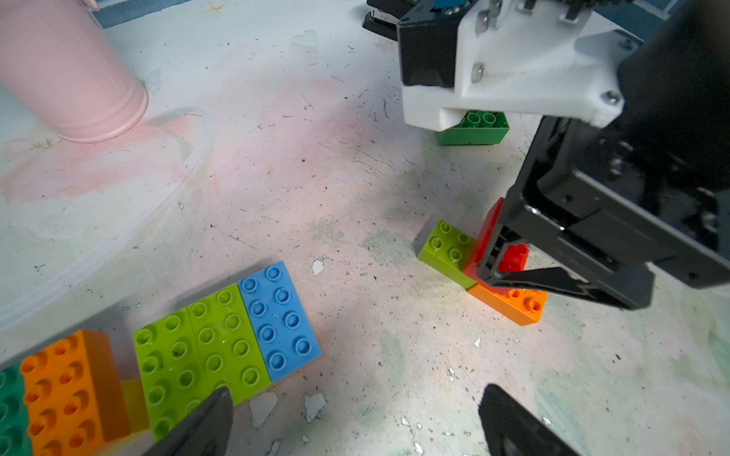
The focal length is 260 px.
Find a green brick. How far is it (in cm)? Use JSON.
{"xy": [447, 249], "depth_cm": 19.9}
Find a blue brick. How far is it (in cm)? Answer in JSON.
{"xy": [282, 330], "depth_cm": 15.7}
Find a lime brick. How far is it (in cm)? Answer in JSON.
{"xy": [176, 387], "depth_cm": 14.3}
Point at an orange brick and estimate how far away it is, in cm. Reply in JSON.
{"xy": [74, 399], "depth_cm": 13.7}
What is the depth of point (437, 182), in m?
0.248
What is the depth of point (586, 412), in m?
0.181
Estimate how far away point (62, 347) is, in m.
0.147
